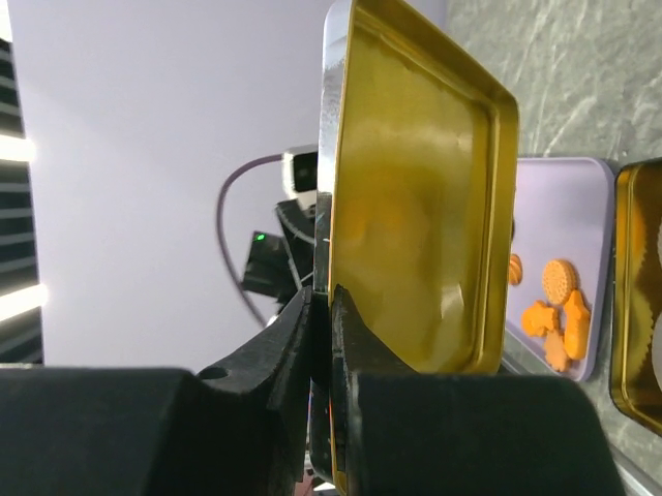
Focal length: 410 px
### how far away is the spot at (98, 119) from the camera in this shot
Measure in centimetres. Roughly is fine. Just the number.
81

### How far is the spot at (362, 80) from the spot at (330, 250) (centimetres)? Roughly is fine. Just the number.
7

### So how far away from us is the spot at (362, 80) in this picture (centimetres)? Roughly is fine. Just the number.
16

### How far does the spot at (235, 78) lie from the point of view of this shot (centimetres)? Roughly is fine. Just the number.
82

